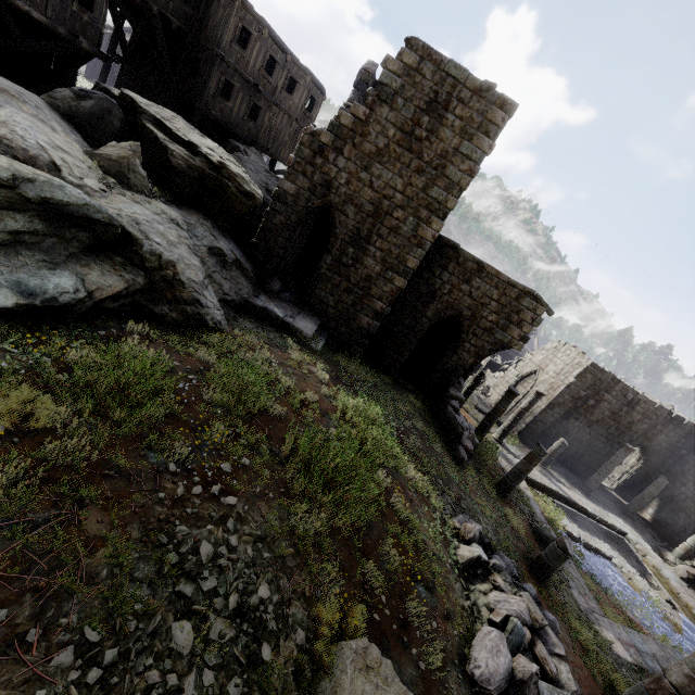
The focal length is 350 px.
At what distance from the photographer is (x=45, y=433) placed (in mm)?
4008

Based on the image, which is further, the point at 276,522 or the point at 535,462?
the point at 535,462

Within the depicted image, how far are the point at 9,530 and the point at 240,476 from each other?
102 inches

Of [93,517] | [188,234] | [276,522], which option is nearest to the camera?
[93,517]

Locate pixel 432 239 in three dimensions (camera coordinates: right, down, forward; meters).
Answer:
(3.19, -4.04, 12.98)

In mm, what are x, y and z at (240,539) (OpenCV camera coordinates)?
(-1349, 2417, 4383)

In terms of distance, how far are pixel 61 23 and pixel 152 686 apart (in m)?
19.9

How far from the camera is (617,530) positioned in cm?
1889

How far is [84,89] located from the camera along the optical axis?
1119 cm

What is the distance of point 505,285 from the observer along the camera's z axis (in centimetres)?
1439

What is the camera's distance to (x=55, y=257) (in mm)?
6379

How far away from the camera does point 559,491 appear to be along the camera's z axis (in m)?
18.4

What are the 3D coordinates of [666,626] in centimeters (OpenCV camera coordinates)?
(1276, 1115, 1391)

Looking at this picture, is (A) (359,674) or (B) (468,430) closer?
(A) (359,674)

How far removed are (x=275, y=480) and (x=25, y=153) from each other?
7994mm

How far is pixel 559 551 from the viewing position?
1020 cm

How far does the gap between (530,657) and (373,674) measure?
15.2 feet

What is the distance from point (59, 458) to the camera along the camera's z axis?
150 inches

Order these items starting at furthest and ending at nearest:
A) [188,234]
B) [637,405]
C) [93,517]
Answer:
[637,405] → [188,234] → [93,517]

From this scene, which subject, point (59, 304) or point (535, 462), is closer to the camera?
point (59, 304)

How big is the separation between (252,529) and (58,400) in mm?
2941

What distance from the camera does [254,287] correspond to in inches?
516

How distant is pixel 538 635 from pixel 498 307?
36.0ft
